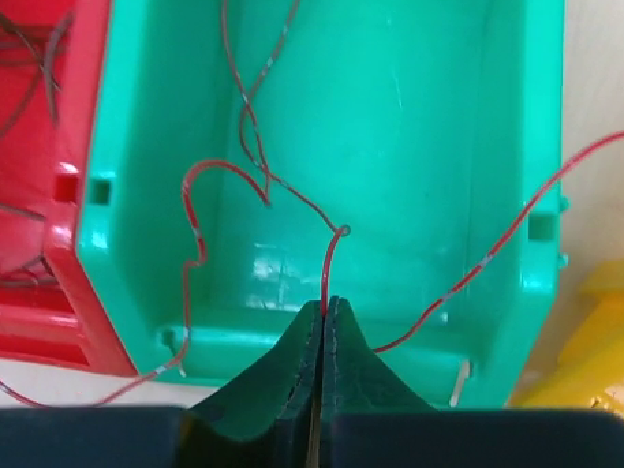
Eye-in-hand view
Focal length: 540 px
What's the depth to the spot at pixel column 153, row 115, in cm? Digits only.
15.2
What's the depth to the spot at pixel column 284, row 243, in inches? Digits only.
8.2
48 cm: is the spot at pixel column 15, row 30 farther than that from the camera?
no
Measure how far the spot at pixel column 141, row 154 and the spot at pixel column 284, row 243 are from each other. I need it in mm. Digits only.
75
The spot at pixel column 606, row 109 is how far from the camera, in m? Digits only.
0.202
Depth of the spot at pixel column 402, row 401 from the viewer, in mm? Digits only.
80
